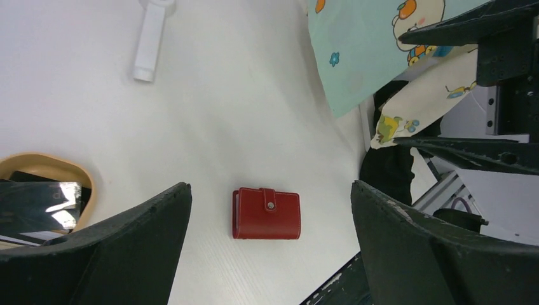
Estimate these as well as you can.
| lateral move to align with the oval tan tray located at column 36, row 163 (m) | 0.274 to the left |
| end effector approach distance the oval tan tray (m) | 0.114 |
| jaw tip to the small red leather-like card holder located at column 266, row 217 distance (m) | 0.274 |
